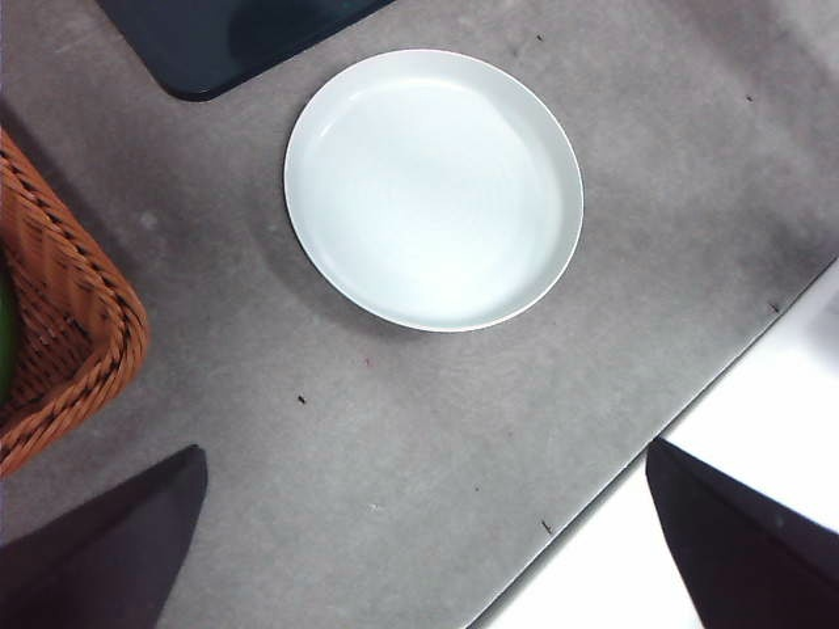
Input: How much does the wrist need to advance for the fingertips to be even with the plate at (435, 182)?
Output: 11.2 in
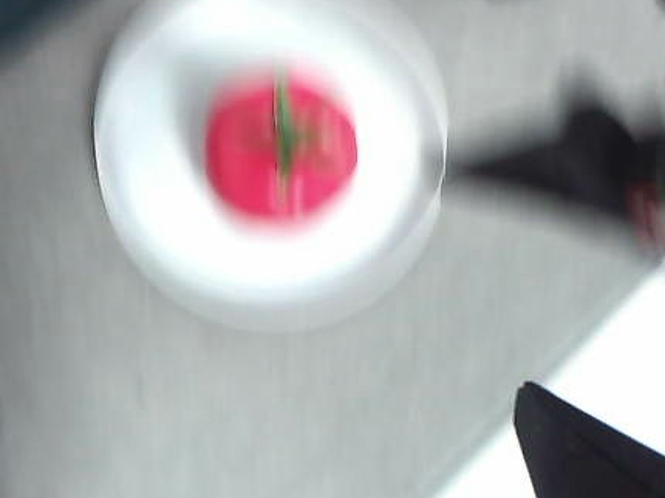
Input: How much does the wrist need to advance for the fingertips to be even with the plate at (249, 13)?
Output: 11.5 in
